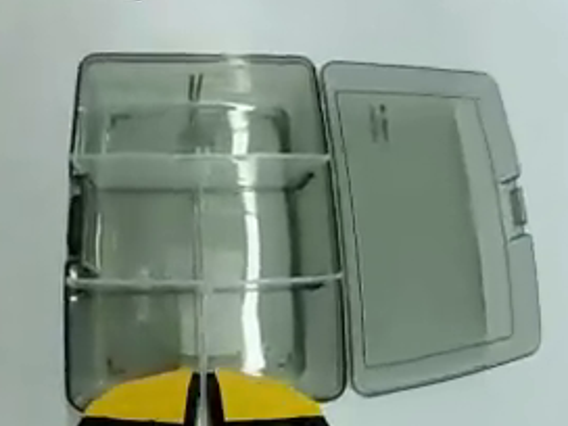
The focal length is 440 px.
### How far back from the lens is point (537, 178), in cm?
About 29.9 cm.

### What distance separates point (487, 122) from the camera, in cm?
About 24.3 cm.

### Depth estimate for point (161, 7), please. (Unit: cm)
About 25.3 cm.

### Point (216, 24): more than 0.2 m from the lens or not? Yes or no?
Yes.

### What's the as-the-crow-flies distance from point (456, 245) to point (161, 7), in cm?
About 22.6 cm.

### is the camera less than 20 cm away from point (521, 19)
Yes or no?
No.

